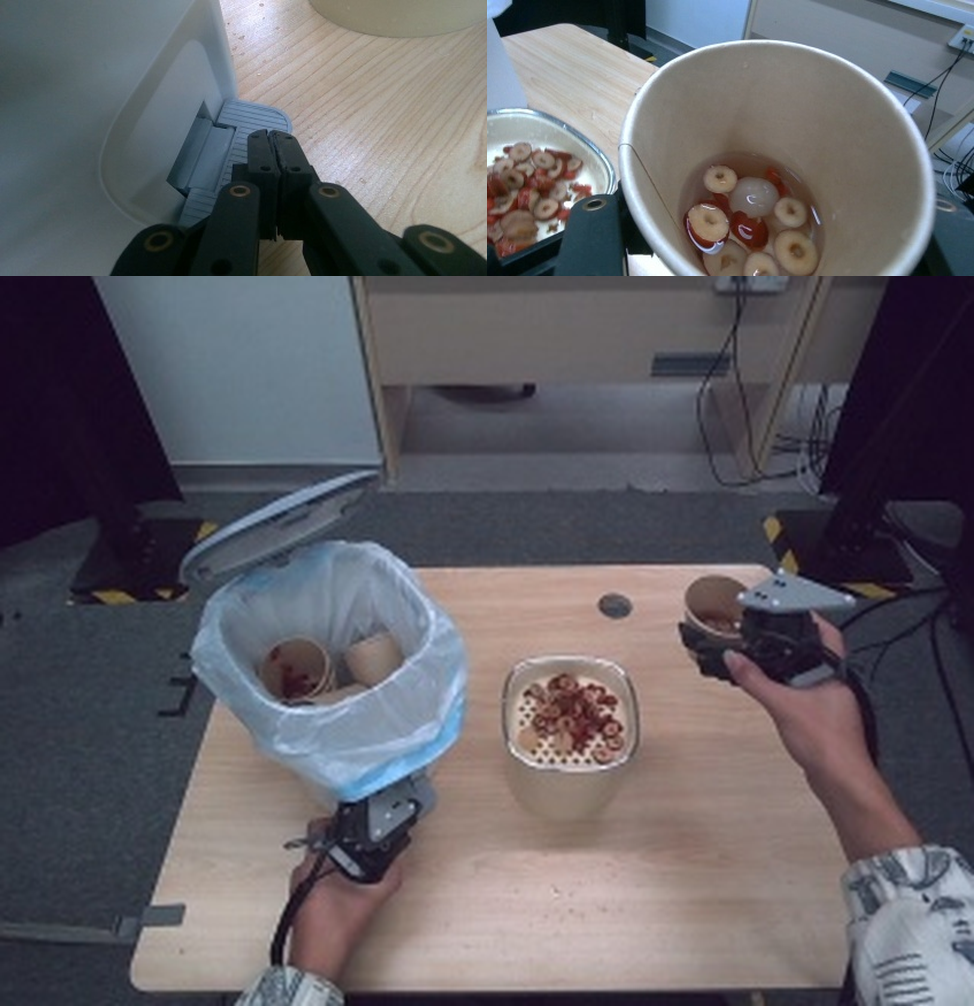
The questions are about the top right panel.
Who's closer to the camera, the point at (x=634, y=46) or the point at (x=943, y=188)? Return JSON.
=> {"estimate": "point at (x=943, y=188)"}
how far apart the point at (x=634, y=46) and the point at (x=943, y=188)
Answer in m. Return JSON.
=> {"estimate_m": 2.058}
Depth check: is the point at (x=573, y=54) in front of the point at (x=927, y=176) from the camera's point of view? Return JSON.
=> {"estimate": false}
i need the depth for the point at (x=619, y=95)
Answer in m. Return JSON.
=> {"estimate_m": 0.437}
